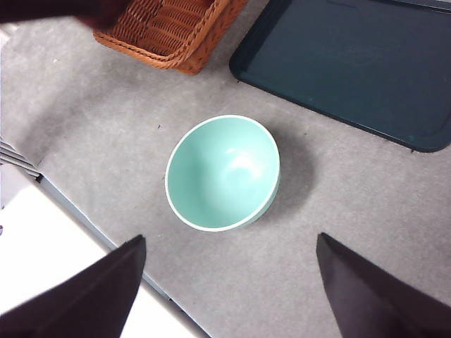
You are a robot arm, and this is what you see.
The Euclidean distance from the gripper fingertips to the dark flat tray located at (353, 63) is 11.9 inches.
